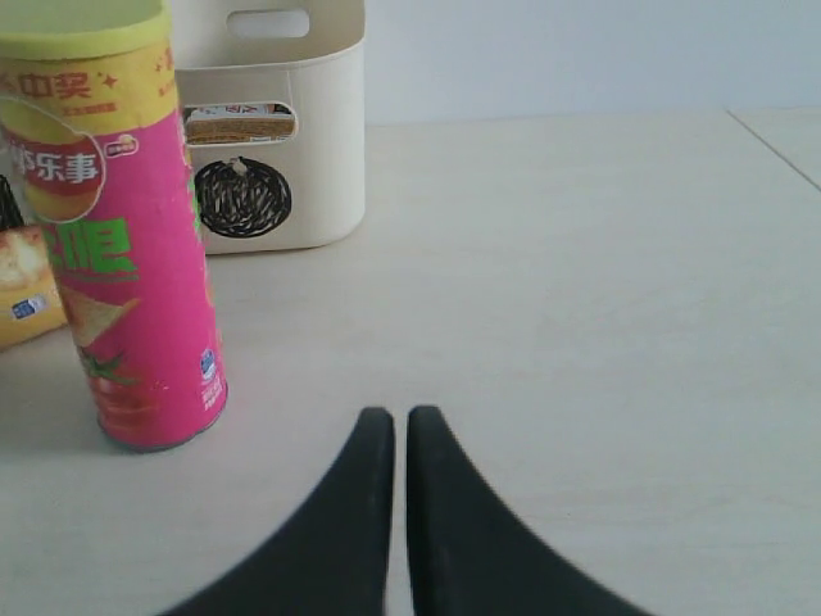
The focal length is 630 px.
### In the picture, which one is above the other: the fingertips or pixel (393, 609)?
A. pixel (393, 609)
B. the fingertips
B. the fingertips

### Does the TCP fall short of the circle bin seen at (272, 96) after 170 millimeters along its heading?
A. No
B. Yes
B. Yes

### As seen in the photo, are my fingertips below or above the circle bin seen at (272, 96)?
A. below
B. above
A. below

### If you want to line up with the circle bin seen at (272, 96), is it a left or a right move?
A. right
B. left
B. left

